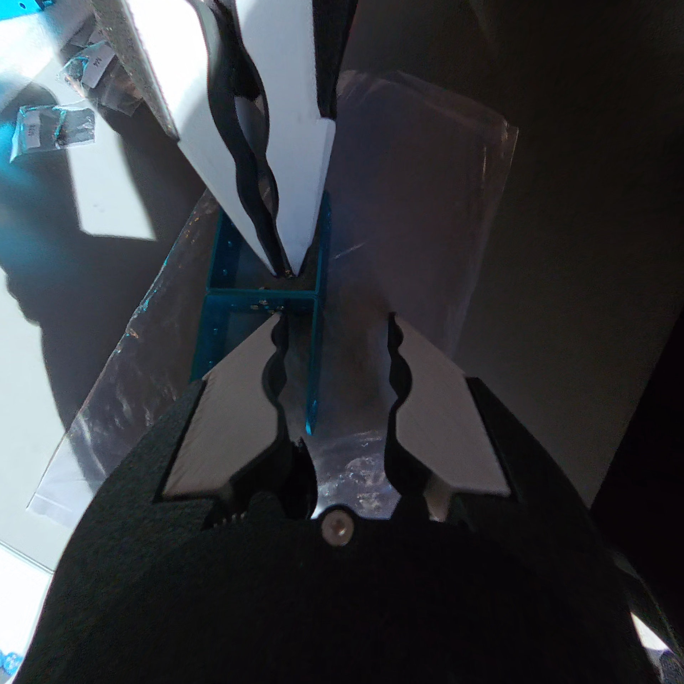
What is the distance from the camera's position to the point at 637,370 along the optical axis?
0.145m

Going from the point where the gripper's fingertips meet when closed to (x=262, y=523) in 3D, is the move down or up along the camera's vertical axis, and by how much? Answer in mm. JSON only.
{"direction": "down", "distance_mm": 47}

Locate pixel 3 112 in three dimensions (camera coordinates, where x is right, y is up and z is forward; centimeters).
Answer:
(-24.1, 16.3, 20.4)

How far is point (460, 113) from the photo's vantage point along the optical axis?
0.186 meters

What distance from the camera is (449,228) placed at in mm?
168

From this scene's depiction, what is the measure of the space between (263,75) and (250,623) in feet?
0.459

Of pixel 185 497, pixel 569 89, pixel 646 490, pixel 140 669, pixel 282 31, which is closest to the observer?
pixel 140 669

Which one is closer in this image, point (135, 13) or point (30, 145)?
point (135, 13)

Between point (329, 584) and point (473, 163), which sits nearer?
point (329, 584)

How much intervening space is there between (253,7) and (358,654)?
0.153 meters

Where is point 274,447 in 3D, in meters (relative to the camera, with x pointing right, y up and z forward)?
(-0.016, -0.026, 0.070)

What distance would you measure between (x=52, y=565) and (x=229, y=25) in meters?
0.245

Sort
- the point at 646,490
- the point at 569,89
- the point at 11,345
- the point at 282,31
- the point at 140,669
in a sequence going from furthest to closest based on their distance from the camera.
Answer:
the point at 569,89, the point at 11,345, the point at 646,490, the point at 282,31, the point at 140,669

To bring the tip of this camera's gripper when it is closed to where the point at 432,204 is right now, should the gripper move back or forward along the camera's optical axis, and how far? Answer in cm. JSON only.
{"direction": "forward", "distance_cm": 2.0}

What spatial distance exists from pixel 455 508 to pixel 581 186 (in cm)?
20.4

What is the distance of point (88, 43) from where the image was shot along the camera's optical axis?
21.6 cm

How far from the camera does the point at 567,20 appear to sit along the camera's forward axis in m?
0.198

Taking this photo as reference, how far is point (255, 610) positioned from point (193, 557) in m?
0.014

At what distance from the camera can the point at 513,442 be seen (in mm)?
72

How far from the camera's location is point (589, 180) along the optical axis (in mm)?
170

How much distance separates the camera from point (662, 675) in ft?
1.082

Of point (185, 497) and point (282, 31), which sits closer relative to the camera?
point (185, 497)

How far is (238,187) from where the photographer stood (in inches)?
4.62

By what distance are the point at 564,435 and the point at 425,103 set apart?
214 mm

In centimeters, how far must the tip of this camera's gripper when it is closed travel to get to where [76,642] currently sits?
13.1

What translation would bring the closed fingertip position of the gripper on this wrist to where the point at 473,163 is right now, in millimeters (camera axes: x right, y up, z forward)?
(81, 95, 24)

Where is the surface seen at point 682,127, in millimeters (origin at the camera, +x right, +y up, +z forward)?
(207, 131, 175)
